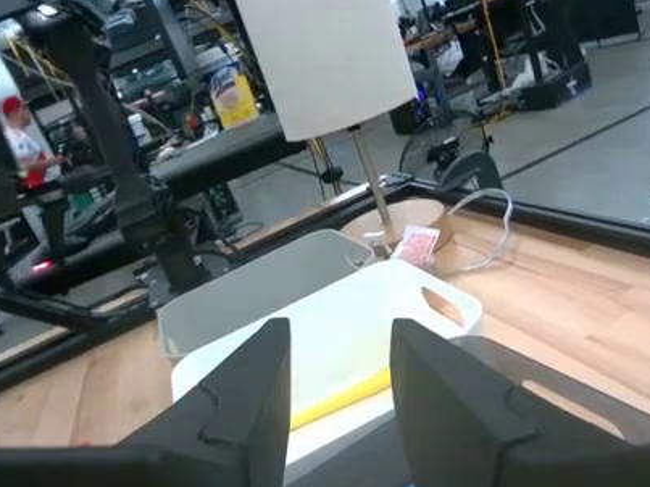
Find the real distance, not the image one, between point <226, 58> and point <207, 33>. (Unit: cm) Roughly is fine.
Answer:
Approx. 8 cm.
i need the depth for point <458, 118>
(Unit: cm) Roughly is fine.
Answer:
Approx. 382 cm.
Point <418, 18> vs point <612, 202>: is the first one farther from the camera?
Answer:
Yep.
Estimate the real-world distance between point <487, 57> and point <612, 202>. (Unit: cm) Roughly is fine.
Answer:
Approx. 264 cm.
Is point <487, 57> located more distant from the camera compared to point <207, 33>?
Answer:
Yep.
